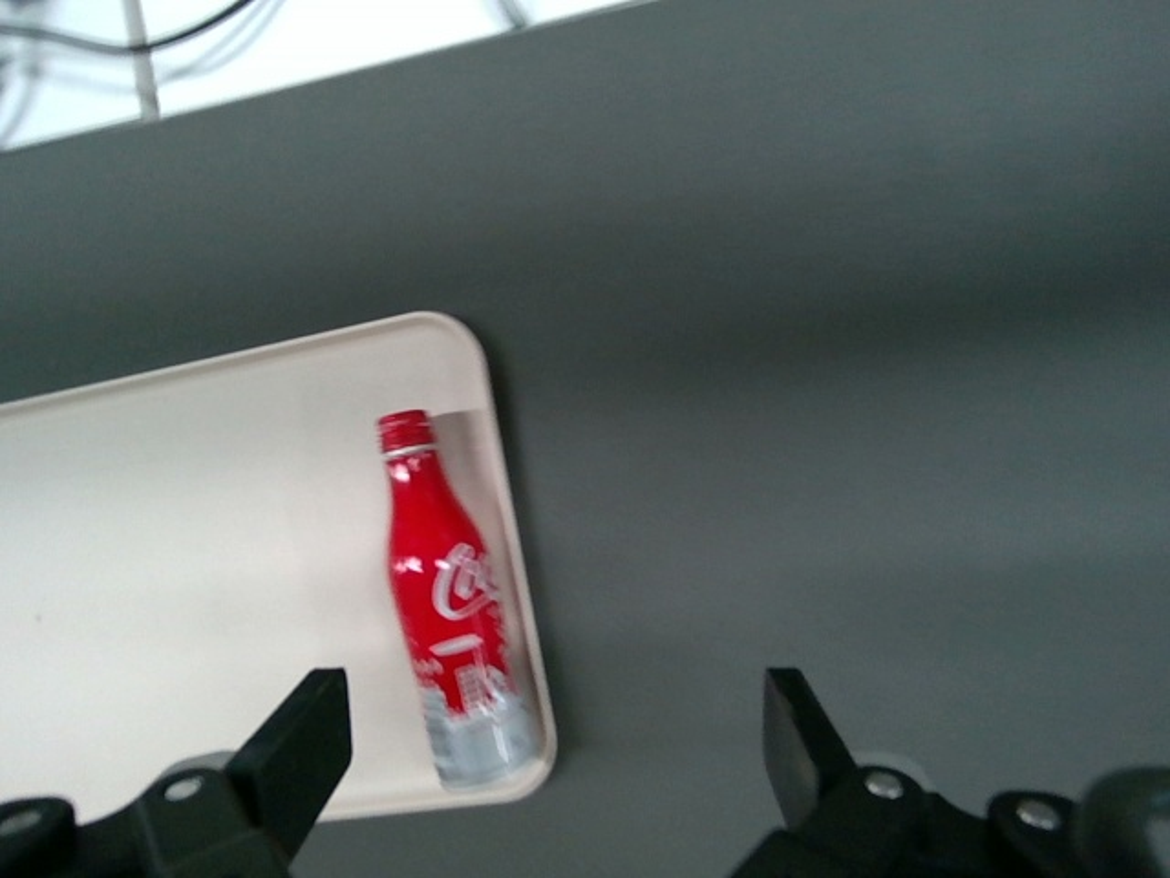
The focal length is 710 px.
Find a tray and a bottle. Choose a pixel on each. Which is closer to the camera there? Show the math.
Tray: pixel (196, 507), depth ≈ 41.8 cm
Bottle: pixel (481, 730), depth ≈ 36.1 cm
Depths: 36.1 < 41.8
Closer: bottle
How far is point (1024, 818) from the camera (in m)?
0.087
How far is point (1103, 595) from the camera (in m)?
0.354
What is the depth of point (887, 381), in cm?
36.8
